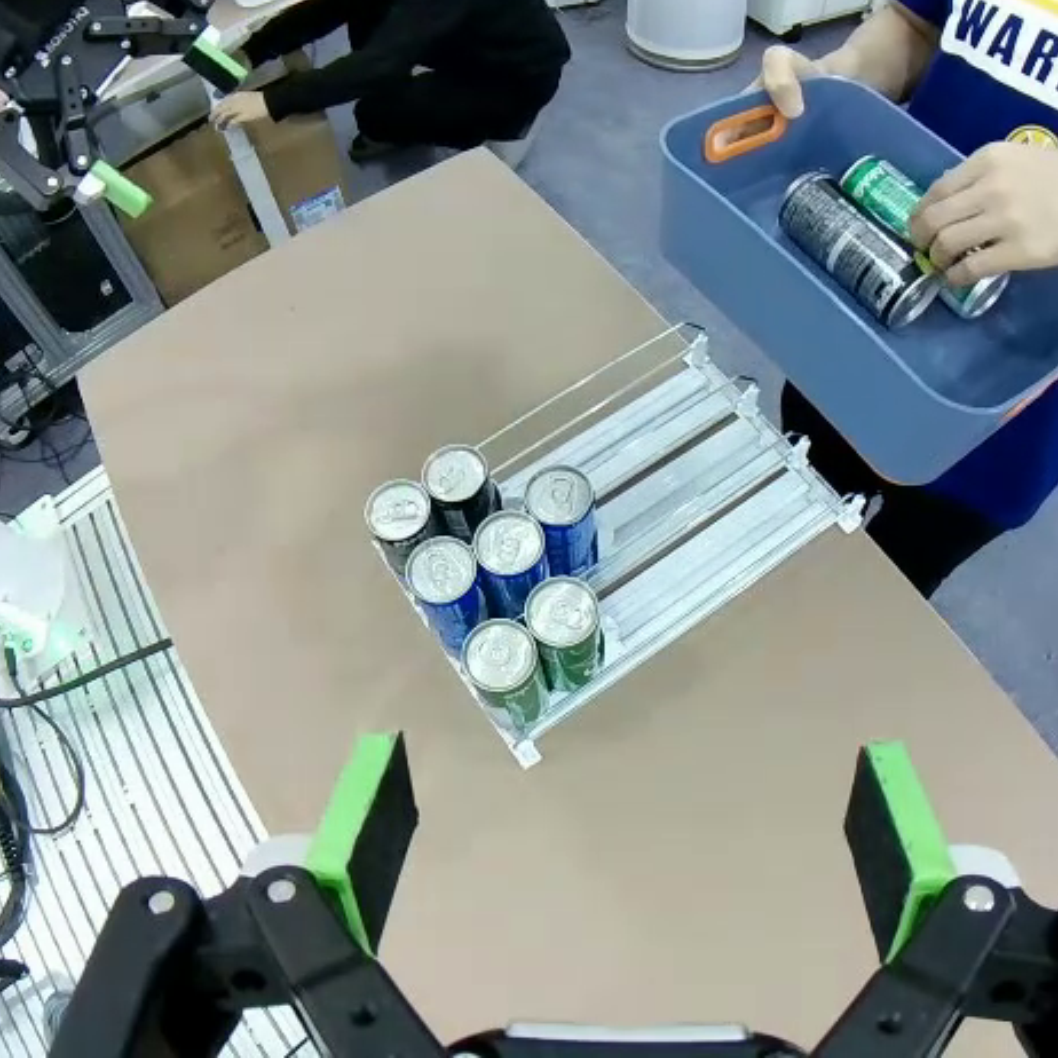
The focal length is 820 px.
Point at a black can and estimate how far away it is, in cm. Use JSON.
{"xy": [459, 484], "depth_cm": 62.9}
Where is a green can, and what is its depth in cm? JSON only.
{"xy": [564, 624], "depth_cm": 56.4}
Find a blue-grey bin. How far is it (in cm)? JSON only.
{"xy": [917, 395], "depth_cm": 46.0}
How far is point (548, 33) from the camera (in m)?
1.62
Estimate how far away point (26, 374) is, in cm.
166.6
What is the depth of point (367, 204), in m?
0.94
